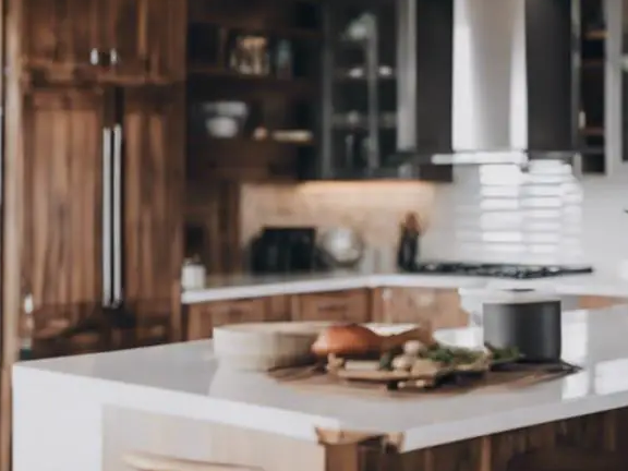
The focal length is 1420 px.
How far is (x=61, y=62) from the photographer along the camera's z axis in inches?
238

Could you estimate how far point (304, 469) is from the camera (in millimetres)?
2877

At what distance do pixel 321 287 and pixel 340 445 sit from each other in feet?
13.7

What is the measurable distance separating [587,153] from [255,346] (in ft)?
12.2

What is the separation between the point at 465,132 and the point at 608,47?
848mm

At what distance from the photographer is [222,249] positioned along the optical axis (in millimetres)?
7491

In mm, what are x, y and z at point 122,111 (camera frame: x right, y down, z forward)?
(-848, -549, 6285)

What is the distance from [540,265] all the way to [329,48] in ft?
5.22

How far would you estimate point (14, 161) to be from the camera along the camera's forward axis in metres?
5.93

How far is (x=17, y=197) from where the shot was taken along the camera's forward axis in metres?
5.93

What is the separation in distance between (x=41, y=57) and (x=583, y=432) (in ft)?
9.88

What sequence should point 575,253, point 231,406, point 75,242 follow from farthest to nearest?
1. point 575,253
2. point 75,242
3. point 231,406

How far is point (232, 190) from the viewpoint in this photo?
7520 mm

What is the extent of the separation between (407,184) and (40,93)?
98.0 inches

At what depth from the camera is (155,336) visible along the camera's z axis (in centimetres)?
643

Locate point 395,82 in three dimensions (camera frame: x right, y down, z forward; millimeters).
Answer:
(418, -790, 7357)

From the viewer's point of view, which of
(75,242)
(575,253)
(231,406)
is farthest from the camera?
(575,253)

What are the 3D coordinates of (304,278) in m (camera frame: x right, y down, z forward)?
(-0.05, 0.22, 7.11)

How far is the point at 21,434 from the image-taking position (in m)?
3.35

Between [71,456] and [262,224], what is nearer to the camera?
[71,456]

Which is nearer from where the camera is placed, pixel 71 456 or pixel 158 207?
pixel 71 456

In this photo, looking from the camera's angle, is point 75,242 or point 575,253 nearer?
point 75,242

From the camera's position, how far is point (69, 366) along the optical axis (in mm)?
3342
